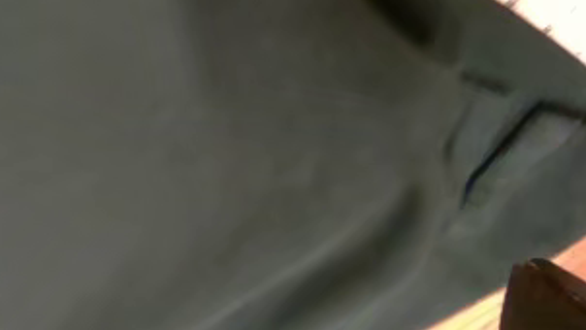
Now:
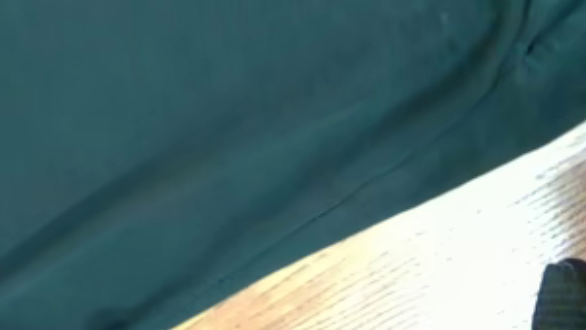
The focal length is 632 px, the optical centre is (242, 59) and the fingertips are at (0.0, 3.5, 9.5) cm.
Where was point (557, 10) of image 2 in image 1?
[491, 147]
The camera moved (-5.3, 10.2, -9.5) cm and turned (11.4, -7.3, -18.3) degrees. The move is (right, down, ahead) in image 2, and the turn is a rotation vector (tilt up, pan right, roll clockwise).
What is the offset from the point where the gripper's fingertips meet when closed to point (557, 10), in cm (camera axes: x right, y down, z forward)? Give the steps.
In image 1: (491, 147)
Lens distortion: small
Corrected for the turn = (491, 147) rotated by (-11.4, 7.3, 18.3) degrees = (540, 387)
Disparity in y = 387 - 10 = 377 px
Pixels from centre = 387 - 59 = 328 px
Depth = (focal length × move down - pixels from centre × move ahead) / disparity = (632 × 10.2 - 328 × (-9.5)) / 377 = (6446.4 - (-3116)) / 377 = 9562.4 / 377 = 25.4 cm
Right of the camera = (x - centre x) × depth / focal length = (557 - 242) × 25.4 / 632 = 12.7 cm
Down from the camera = (y - centre y) × depth / focal length = (10 - 59) × 25.4 / 632 = -2.0 cm
Offset = (right, down, depth) - fingertips = (12.7, -2.0, 25.4) - (0.0, 3.5, 9.5) = (12.7, -5.5, 15.9) cm
Between the fingers? no
